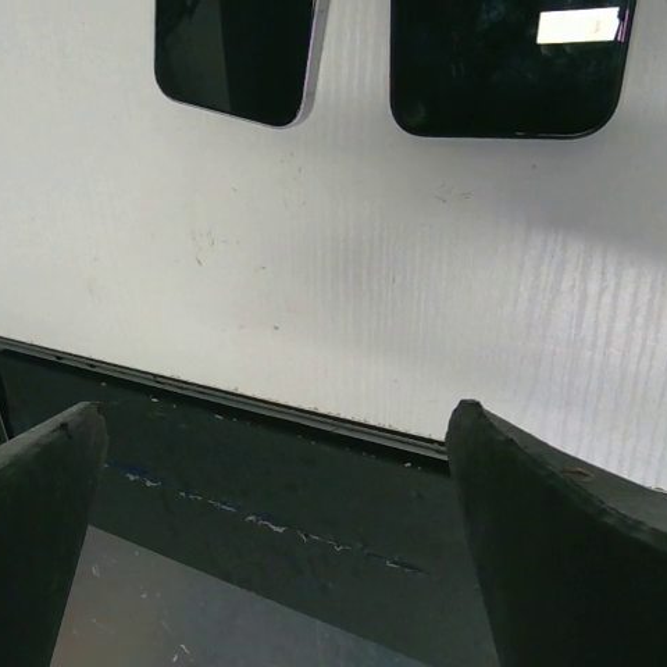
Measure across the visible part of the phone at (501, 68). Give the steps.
Actual size ≈ 7.2 cm
Opposite edges: (391, 68), (624, 68)
Size in pixels = 624 - 391 = 233 px
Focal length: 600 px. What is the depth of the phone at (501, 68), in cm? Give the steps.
Depth = focal length * actual size / size in pixels = 600 * 7.2 / 233 = 18.5 cm
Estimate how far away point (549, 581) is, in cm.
9.2
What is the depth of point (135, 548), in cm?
42.4
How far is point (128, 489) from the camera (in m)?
0.398
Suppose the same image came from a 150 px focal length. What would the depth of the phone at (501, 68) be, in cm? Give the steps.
Depth = focal length * actual size / size in pixels = 150 * 7.2 / 233 = 4.6 cm
